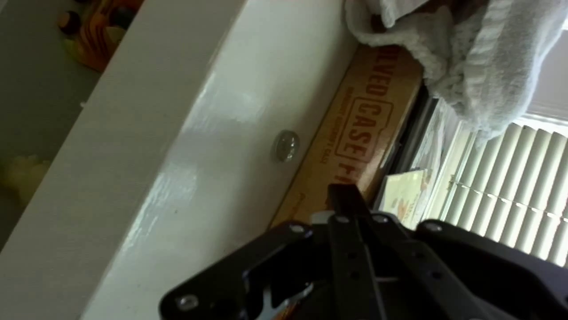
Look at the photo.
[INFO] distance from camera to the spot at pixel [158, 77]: 14.5cm
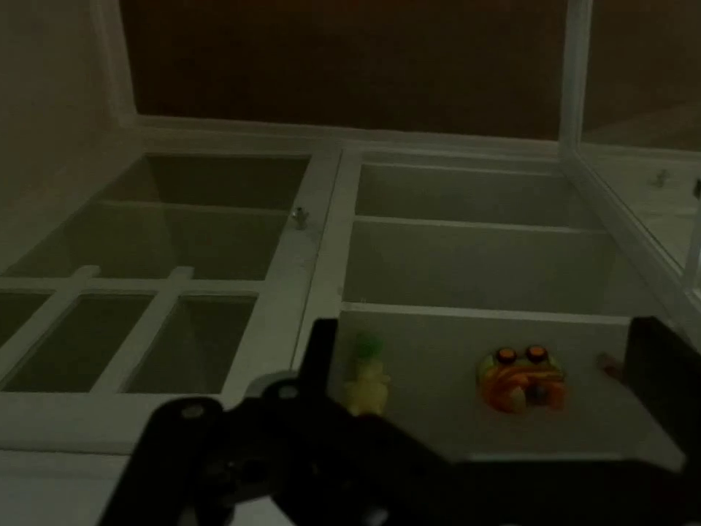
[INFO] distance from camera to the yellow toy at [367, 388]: 73.4cm
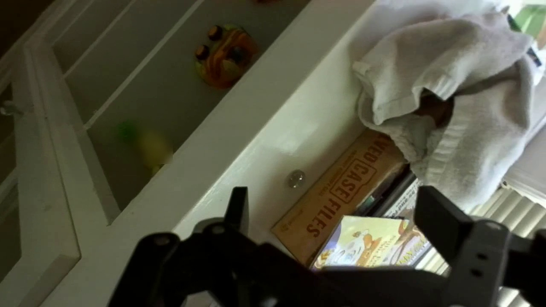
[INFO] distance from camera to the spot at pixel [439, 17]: 31.6cm
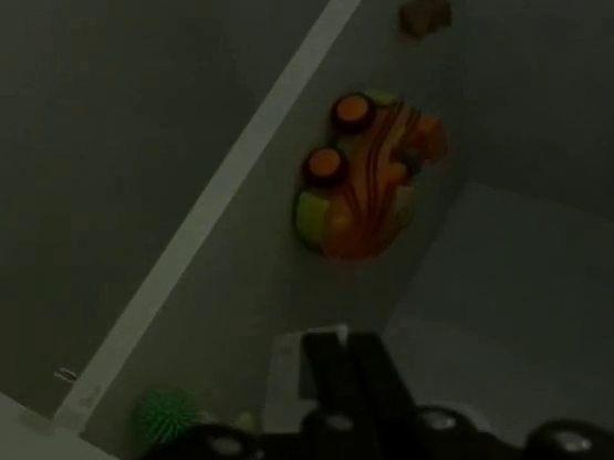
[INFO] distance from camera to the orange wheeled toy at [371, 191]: 54.4cm
